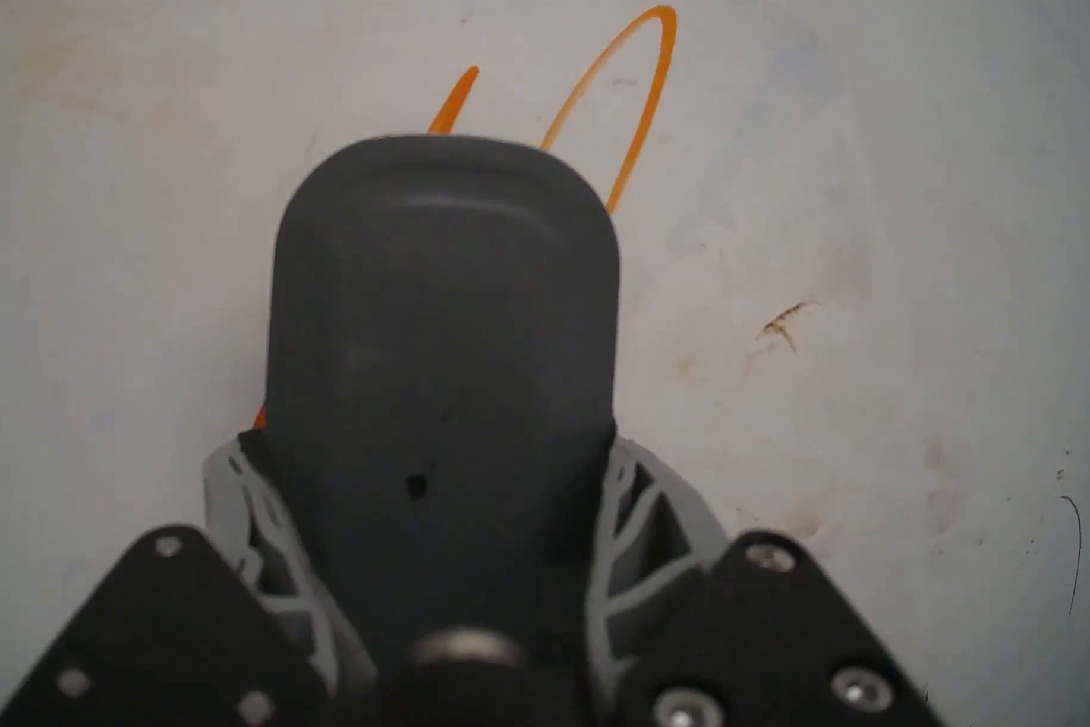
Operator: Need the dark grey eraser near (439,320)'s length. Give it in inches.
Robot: 3 inches
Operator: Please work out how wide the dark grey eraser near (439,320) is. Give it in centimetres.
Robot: 6 centimetres
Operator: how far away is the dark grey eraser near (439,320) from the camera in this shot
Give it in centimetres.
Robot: 9 centimetres
